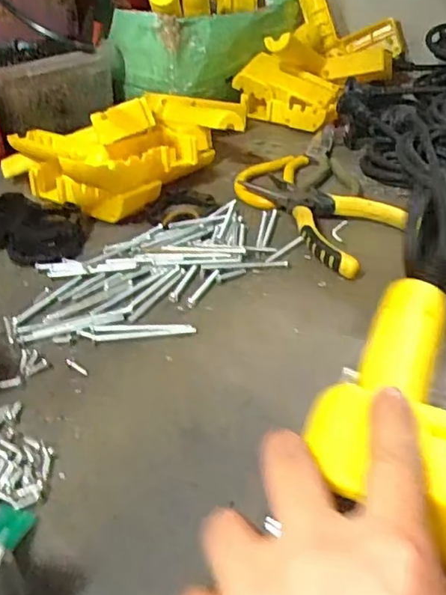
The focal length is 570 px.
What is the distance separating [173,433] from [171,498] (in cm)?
3.7

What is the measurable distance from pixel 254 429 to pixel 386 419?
0.290ft

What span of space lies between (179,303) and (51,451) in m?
0.131

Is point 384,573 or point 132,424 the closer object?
point 384,573

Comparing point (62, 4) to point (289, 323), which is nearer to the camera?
point (289, 323)

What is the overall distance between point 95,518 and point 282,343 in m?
0.146

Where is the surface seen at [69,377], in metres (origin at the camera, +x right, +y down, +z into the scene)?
(-0.086, 0.044, 0.317)

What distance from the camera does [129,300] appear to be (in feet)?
1.220

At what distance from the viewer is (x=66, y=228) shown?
0.444 metres

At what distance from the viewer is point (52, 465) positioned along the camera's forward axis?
10.56 inches

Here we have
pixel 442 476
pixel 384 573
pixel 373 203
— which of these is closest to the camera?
pixel 384 573

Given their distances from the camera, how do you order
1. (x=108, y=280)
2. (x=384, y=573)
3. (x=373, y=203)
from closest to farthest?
1. (x=384, y=573)
2. (x=108, y=280)
3. (x=373, y=203)

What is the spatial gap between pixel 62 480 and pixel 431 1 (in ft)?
2.216

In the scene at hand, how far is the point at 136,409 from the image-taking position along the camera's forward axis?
0.973 feet

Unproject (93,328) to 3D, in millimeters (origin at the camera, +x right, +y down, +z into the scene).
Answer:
(-80, 19, 350)

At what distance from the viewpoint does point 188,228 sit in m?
0.440

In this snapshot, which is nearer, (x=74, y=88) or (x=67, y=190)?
(x=67, y=190)

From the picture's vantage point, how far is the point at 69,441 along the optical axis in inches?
11.04

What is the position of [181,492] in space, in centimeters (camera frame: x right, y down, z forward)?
(-1.8, 8.7, 25.4)

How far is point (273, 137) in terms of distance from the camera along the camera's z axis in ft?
2.030

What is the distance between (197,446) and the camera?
0.903 ft

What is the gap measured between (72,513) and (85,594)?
0.038 meters

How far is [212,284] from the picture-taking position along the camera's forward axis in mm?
386
